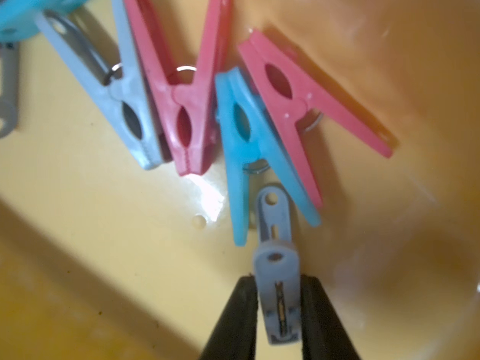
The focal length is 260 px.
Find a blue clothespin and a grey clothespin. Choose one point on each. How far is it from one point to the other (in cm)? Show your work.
Blue clothespin: at (248, 144), depth ≈ 8.1 cm
Grey clothespin: at (277, 270), depth ≈ 8.7 cm
Gap in the image plane ≈ 4.1 cm
Depth gap = 8.7 - 8.1 = 0.6 cm
Straight-line distance = √(gap in the image plane² + depth gap²) = √(4.1² + 0.6²) = 4.1 cm
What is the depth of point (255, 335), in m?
0.077
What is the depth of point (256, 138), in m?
0.080
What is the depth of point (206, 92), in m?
0.077
